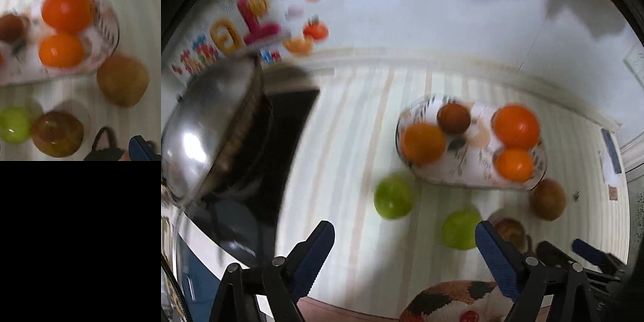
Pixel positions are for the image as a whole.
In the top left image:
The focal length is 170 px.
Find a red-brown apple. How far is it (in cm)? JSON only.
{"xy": [58, 133], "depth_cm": 19.3}
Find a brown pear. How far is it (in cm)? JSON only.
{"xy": [122, 80], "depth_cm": 18.1}
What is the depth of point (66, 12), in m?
0.214
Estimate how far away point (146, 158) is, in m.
0.081
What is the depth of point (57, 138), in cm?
19.1
